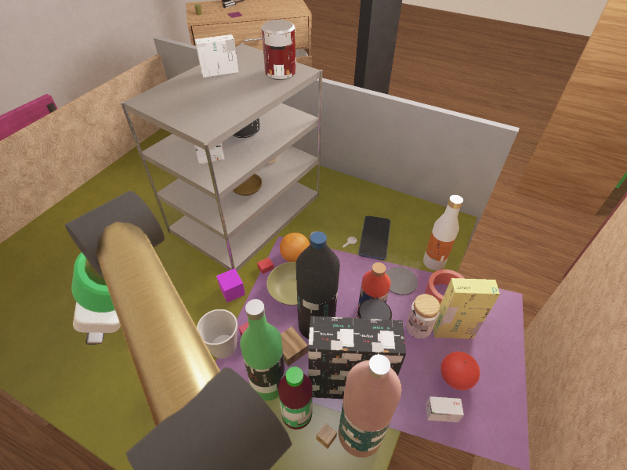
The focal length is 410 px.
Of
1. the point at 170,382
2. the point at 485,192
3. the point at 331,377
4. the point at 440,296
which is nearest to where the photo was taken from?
the point at 170,382

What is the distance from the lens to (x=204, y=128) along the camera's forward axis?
2.707 ft

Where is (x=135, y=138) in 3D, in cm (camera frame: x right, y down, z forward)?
(-41.3, -22.5, 95.3)

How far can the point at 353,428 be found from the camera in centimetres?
69.6

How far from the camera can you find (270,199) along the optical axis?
3.512ft

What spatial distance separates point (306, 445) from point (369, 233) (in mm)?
586

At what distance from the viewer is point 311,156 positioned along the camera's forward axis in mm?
1197

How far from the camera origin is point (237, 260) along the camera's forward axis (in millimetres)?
1099

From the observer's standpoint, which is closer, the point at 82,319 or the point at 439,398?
the point at 82,319

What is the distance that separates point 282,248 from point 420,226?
42.5 centimetres

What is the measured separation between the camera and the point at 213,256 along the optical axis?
1108mm

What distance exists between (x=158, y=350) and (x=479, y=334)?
0.88 metres

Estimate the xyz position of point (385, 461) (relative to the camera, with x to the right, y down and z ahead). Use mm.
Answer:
(139, 436, 788)

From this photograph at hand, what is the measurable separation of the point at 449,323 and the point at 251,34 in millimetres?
1865

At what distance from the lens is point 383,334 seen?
72.9cm

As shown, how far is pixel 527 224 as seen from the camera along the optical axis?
2.30m

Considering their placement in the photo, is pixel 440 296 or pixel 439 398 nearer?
pixel 439 398
